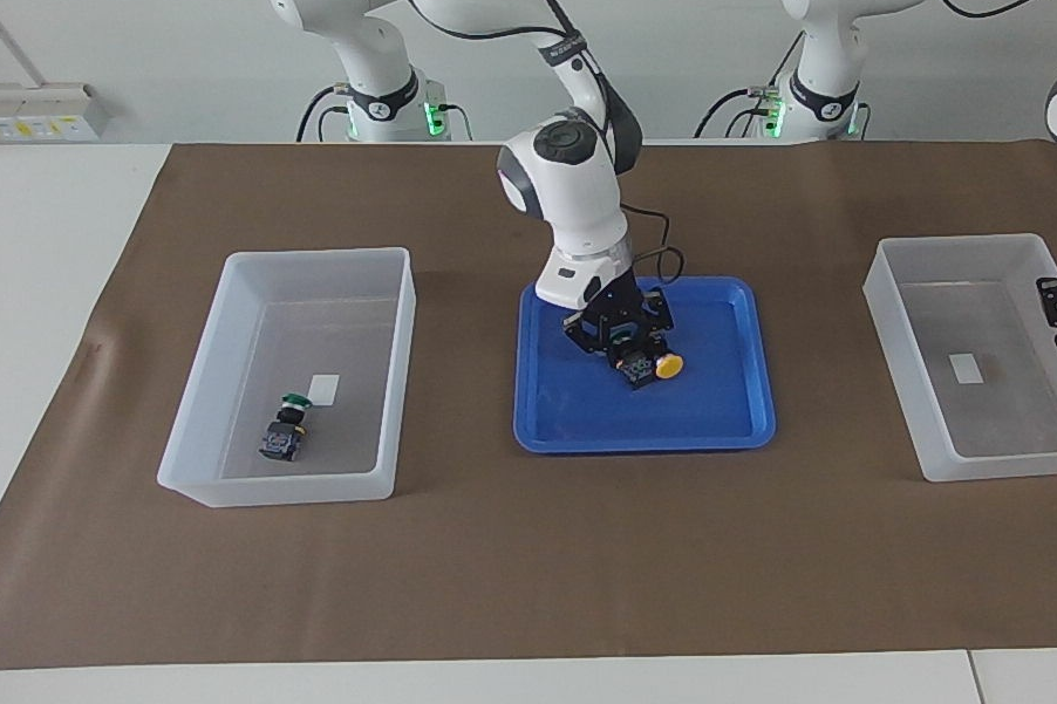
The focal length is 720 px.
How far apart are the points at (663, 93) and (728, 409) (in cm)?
121.9
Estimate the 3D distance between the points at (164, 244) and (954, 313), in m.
1.186
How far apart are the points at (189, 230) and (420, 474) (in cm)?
56.7
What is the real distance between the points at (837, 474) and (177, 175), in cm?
111.4
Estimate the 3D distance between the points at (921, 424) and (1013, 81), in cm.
149.2
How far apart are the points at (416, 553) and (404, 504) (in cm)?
6.3
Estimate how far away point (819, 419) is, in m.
0.950
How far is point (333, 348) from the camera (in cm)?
99.4
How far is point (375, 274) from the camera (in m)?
1.036
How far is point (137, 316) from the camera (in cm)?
101.5
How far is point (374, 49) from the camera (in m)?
1.191
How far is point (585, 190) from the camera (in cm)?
75.7
